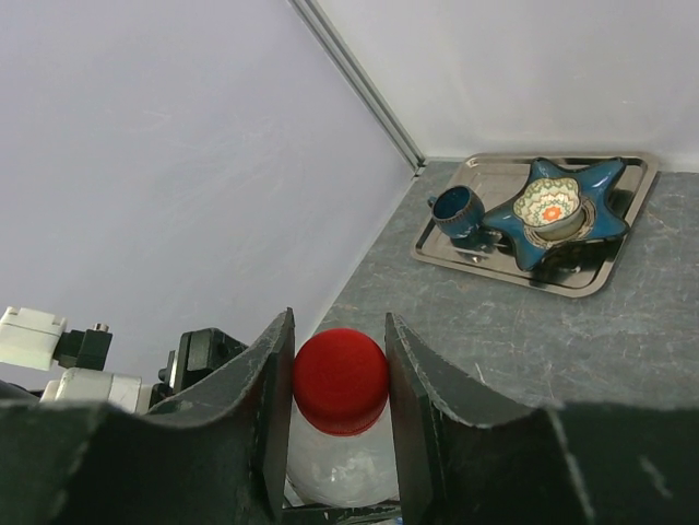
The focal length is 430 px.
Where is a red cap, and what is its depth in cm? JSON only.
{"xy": [341, 366], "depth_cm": 13.0}
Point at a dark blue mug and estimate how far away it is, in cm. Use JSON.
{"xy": [457, 208], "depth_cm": 76.1}
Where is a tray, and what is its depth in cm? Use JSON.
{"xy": [576, 270], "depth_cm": 60.1}
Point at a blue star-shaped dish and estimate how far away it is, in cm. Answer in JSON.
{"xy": [595, 179], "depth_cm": 61.9}
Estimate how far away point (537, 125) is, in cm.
71.6
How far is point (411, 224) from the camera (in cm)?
87.2
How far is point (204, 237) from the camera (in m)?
0.77
